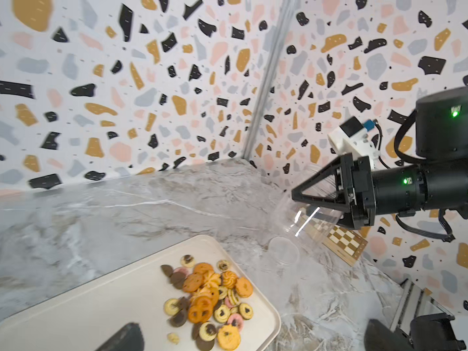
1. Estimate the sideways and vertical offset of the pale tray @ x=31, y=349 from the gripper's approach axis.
left by 30.5 centimeters, down by 21.2 centimeters
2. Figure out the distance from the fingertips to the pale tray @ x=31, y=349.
39.2 centimeters
